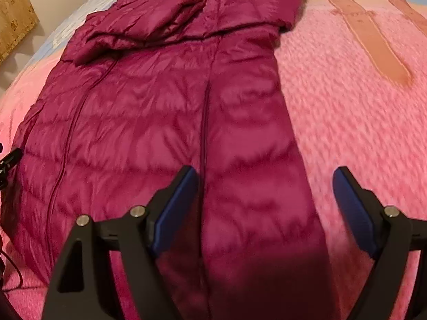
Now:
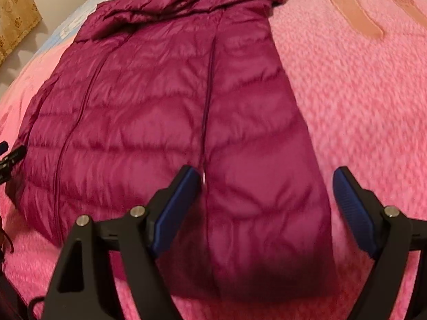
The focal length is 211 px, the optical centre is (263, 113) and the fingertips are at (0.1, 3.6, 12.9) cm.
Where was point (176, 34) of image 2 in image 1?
[162, 72]
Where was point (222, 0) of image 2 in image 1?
[218, 24]
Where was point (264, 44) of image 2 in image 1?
[270, 102]
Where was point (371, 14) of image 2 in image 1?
[394, 46]
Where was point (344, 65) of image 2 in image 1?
[369, 130]
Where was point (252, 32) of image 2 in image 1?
[256, 80]
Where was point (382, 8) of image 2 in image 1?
[405, 36]
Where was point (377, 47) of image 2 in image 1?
[405, 98]
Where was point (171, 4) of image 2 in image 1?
[158, 28]
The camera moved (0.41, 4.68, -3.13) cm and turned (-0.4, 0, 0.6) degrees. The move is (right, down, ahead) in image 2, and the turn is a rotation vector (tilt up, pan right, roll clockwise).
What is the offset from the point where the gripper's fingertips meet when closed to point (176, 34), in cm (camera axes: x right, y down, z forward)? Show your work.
Same point in image 1: (162, 72)
Lens distortion: too large to triangulate
Estimated depth ≈ 19.8 cm
Right of the camera ≈ -9.2 cm
Down from the camera ≈ -8.3 cm
Offset = (right, down, depth) - fingertips = (-9.2, -8.3, 19.8) - (0.1, 3.6, 12.9) = (-9.3, -11.9, 6.9) cm
Between the fingers? no
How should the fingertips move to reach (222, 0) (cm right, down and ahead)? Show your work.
Same point in image 1: (218, 24)
Lens distortion: too large to triangulate
Estimated depth ≈ 22.8 cm
Right of the camera ≈ -5.0 cm
Down from the camera ≈ -13.8 cm
Offset = (right, down, depth) - fingertips = (-5.0, -13.8, 22.8) - (0.1, 3.6, 12.9) = (-5.1, -17.4, 9.9) cm
Between the fingers? no
